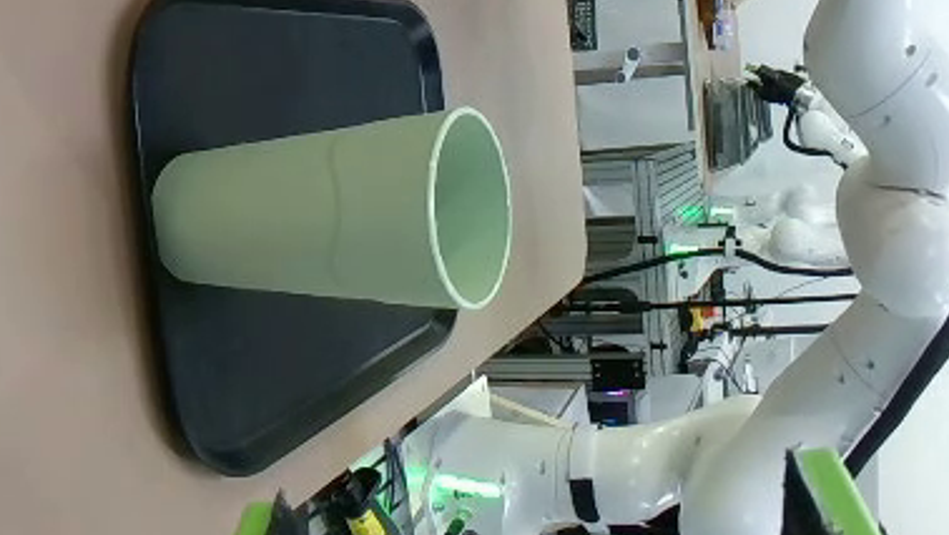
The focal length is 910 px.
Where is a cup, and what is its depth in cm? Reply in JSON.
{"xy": [392, 209], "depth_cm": 35.3}
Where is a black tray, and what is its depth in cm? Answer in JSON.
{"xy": [237, 61], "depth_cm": 48.7}
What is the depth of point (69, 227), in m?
0.361
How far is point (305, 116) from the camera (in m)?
0.565
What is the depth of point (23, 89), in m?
0.335
